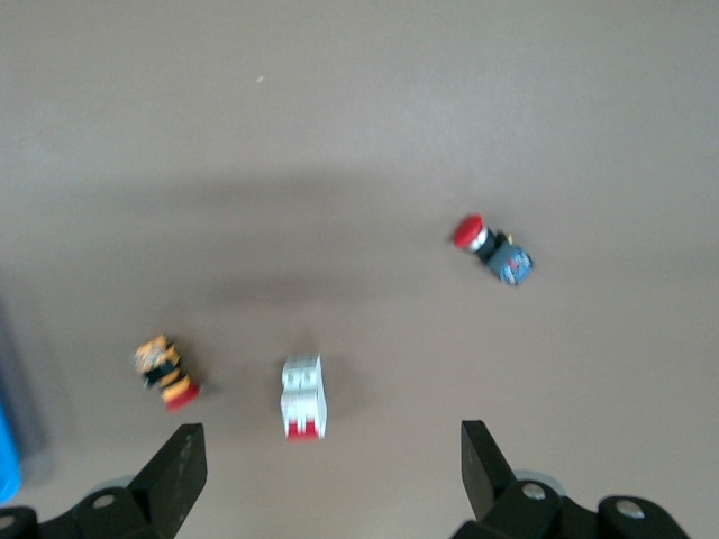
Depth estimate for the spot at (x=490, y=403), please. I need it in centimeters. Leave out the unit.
50.4
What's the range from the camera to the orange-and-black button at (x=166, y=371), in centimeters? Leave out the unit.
46.0
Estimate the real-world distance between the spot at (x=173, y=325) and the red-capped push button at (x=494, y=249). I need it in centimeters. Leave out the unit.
35.1
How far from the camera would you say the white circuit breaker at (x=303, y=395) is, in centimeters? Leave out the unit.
44.3
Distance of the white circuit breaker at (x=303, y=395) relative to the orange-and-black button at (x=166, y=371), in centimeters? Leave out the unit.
15.0
